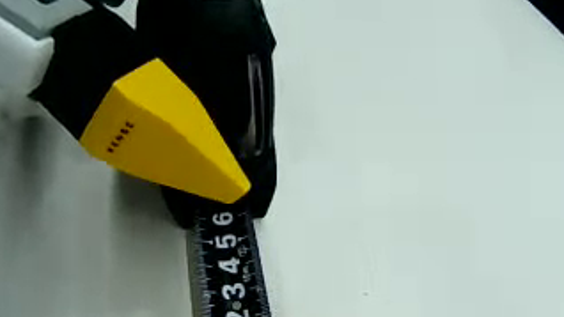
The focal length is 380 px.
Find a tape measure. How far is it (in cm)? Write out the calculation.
Position in the image: (226, 268)
Endpoints: (194, 302), (265, 288)
Size in pixels = √((265 - 194)² + (302 - 288)²) = 72 px
True size ≈ 2.4 cm
Distance = focal length · true size / size in pixels = 380 · 2.4 / 72 = 12.7 cm
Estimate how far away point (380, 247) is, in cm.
14.7
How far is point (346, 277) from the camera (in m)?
0.140
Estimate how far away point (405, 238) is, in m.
0.148
